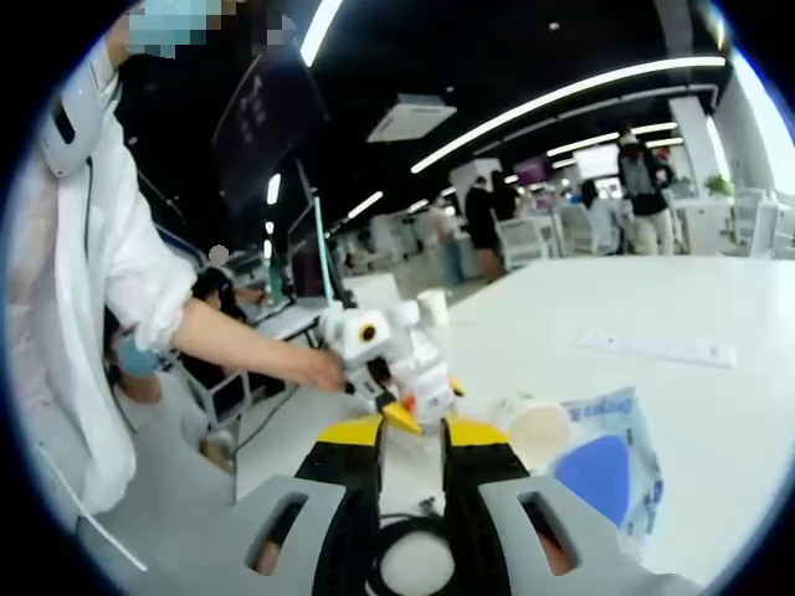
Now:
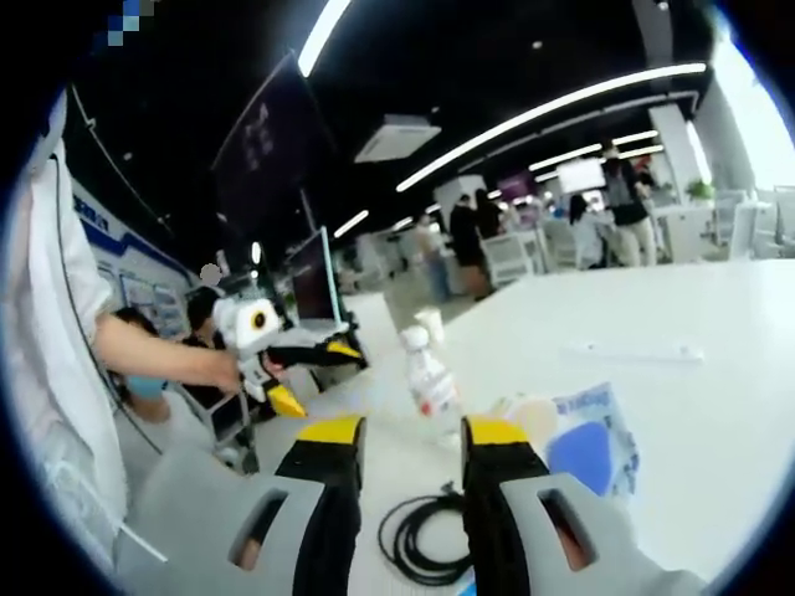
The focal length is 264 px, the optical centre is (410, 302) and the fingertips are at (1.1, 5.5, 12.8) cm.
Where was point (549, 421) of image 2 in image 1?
[560, 430]
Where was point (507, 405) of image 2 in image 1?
[509, 407]
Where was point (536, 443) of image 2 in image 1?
[537, 454]
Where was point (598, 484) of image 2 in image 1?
[610, 514]
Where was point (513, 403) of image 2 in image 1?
[516, 405]
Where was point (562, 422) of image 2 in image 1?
[575, 432]
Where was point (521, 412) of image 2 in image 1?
[525, 418]
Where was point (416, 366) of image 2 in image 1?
[406, 352]
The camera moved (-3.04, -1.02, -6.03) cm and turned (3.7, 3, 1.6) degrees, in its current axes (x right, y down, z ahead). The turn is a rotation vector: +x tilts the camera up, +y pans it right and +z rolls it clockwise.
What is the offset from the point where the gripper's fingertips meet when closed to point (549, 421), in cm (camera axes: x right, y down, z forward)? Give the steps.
Match in image 1: (560, 430)
Lens distortion: significant, but it mostly cancels in the depth
Corrected for the turn = (560, 430) rotated by (-3.7, -3, -1.6) degrees = (551, 444)
Shift in y = 444 - 421 = 23 px
Pixels from centre = 444 - 302 = 142 px
Depth = (focal length * move down - pixels from centre * move ahead) / shift = (264 * (-1.02) - 142 * (-6.03)) / 23 = (-269.28 - (-856.26)) / 23 = 586.98 / 23 = 25.5 cm
Right of the camera: about 16.3 cm
Down from the camera: about 13.9 cm
Offset = (right, down, depth) - fingertips = (16.3, 13.9, 25.5) - (1.1, 5.5, 12.8) = (15.2, 8.4, 12.7) cm
Would the fingertips close on that exact spot? no
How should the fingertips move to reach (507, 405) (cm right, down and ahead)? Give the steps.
Match in image 1: (509, 407)
Lens distortion: too large to triangulate
Estimated depth: about 27.8 cm
Right of the camera: about 11.4 cm
Down from the camera: about 12.0 cm
Offset = (right, down, depth) - fingertips = (11.4, 12.0, 27.8) - (1.1, 5.5, 12.8) = (10.3, 6.5, 15.0) cm
Would the fingertips close on that exact spot? no
